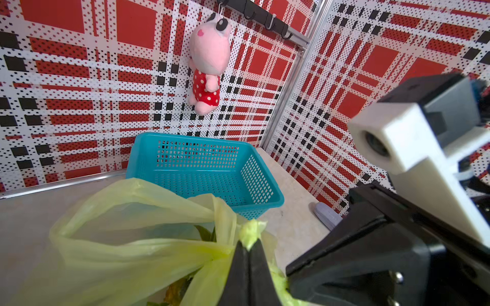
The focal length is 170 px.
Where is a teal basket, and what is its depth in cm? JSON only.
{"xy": [194, 166], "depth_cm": 56.2}
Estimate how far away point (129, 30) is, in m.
0.342
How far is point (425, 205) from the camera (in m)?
0.114
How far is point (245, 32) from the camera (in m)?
0.493
